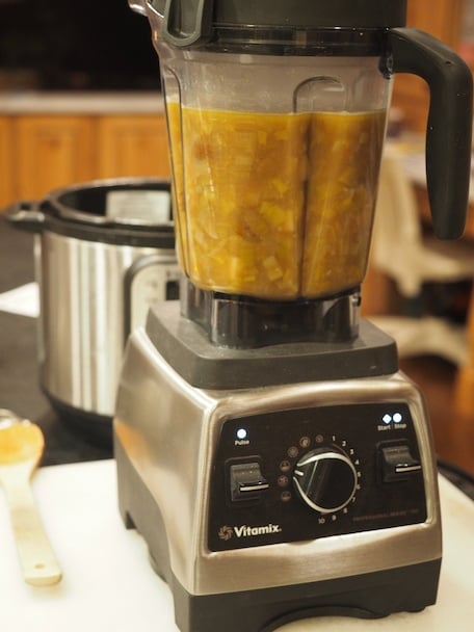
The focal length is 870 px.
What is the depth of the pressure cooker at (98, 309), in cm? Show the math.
Edges: (57, 189), (110, 444)
True size ≈ 28.8 cm
Apparent size = √((110 - 57)² + (444 - 189)²) = 260 px
Distance from the camera = focal length · true size / apparent size = 870 · 28.8 / 260 = 96.4 cm
